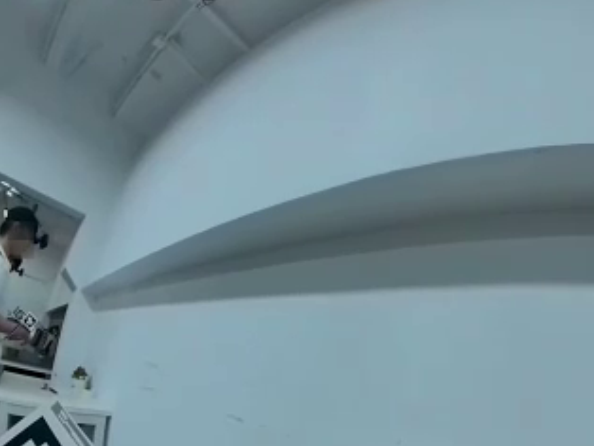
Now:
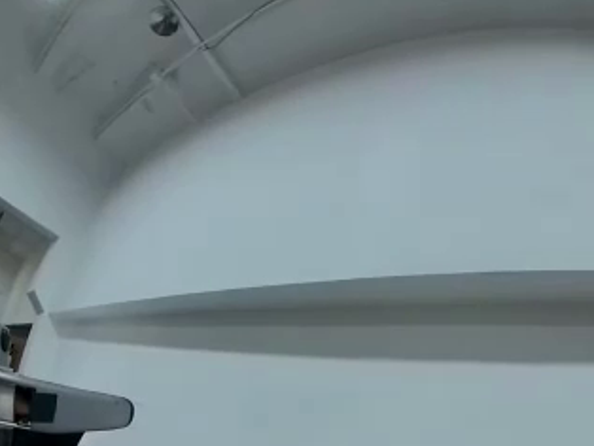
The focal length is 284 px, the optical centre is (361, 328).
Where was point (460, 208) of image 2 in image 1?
[486, 84]
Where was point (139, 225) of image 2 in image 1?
[155, 188]
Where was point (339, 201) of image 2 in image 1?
[341, 107]
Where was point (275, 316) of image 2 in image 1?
[282, 252]
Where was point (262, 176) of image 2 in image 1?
[264, 108]
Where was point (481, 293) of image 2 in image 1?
[526, 188]
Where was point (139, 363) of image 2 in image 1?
[159, 323]
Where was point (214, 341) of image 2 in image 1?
[224, 288]
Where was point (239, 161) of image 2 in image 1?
[244, 102]
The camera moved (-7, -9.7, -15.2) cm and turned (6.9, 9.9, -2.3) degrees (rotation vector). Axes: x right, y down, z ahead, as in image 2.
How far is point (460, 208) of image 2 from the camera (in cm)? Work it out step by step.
Match in image 1: (486, 84)
Lens distortion: too large to triangulate
Depth by eye ~ 64.2 cm
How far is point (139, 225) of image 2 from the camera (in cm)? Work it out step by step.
Match in image 1: (155, 188)
Lens distortion: too large to triangulate
Depth by eye ~ 128.9 cm
